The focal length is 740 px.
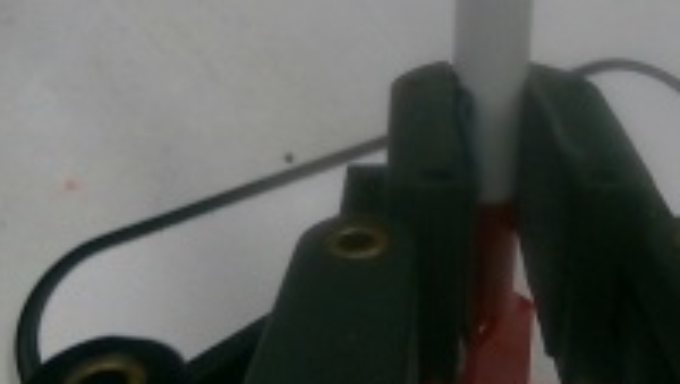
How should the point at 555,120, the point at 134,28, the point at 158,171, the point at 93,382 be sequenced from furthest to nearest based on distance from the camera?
the point at 134,28 → the point at 158,171 → the point at 555,120 → the point at 93,382

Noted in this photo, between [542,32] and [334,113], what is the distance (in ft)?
0.218

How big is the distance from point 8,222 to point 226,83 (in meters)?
0.054

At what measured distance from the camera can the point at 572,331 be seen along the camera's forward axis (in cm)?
8.0

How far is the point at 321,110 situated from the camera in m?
0.173

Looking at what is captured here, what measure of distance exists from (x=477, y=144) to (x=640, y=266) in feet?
0.108

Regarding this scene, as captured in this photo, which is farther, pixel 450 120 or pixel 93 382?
pixel 450 120

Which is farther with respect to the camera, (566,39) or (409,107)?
(566,39)

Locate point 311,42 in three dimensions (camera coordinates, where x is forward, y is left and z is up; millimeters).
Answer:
(186, 7, 38)

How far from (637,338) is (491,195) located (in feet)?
0.105

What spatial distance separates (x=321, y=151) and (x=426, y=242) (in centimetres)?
8.9

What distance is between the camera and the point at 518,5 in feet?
0.295

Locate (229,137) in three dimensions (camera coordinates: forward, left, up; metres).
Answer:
(0.166, 0.024, 0.012)

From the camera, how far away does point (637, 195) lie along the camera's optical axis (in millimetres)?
75

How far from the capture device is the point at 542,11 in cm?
20.1

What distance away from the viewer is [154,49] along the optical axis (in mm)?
180

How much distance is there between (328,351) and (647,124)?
0.139 metres

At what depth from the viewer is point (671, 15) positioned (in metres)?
0.204

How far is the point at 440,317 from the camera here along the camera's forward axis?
0.263 ft

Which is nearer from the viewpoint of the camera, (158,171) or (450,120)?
(450,120)

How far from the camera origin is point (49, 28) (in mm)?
182

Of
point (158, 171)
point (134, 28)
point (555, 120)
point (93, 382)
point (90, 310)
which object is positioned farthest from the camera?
point (134, 28)

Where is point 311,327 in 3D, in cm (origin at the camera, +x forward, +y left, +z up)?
(6.4, 0.2, -1.1)
